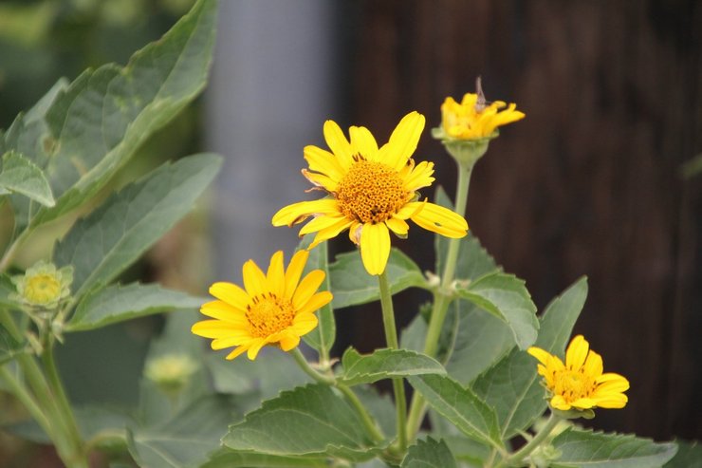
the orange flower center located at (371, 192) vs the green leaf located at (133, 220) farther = the green leaf
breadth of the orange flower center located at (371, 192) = 1 inch
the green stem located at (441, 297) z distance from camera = 19 inches
